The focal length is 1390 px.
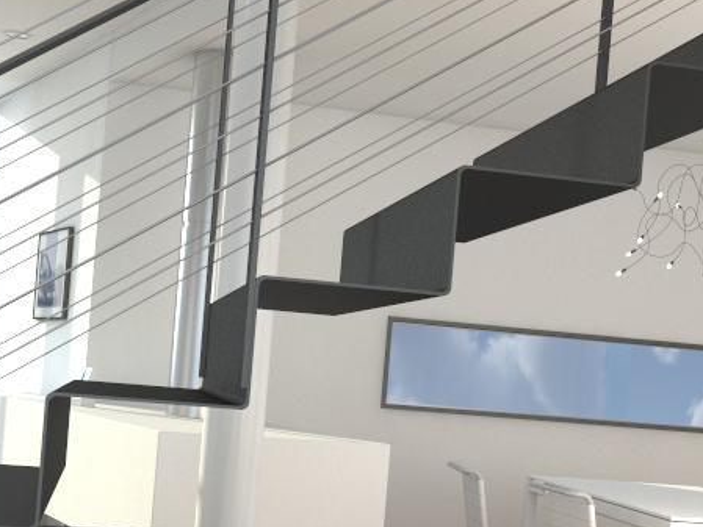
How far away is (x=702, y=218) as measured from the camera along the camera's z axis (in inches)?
252

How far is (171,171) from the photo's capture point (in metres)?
6.00

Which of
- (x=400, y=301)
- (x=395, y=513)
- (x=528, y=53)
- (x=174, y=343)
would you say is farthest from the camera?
(x=395, y=513)

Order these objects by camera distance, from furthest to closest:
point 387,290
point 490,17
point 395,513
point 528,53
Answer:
point 395,513 → point 528,53 → point 490,17 → point 387,290

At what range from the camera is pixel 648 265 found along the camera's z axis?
249 inches

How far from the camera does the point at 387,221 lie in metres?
2.26

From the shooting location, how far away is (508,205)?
2131mm

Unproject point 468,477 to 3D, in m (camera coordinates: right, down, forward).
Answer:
(0.41, 0.76, 4.84)

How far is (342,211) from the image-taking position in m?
6.11

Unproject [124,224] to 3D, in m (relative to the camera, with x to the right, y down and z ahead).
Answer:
(-0.96, -0.16, 5.96)

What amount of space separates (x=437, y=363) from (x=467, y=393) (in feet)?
0.63

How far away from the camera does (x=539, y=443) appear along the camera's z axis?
619 cm

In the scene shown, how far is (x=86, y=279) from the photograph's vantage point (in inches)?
236

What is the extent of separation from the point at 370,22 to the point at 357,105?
4.61ft

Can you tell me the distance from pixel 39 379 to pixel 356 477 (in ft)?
9.14

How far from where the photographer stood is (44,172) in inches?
271

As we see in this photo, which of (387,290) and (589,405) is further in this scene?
(589,405)

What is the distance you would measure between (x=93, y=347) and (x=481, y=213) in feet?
12.8

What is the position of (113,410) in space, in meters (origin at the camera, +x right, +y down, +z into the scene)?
(-0.89, 0.55, 5.20)

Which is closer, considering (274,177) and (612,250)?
(274,177)

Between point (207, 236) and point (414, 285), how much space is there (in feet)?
10.5

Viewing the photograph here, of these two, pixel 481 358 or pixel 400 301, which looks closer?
pixel 400 301

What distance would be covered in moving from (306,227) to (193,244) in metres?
1.01
